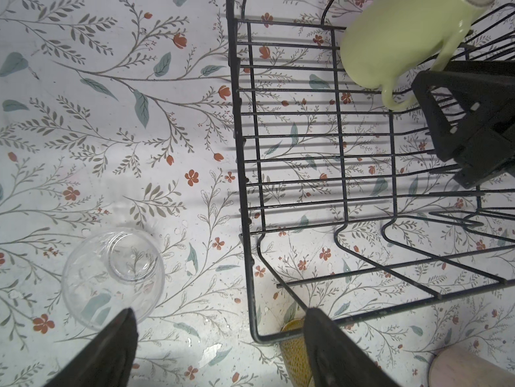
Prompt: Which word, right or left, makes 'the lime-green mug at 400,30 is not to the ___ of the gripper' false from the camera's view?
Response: Right

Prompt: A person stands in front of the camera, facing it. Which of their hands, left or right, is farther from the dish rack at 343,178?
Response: Right

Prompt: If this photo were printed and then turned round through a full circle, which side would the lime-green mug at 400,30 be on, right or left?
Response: Right

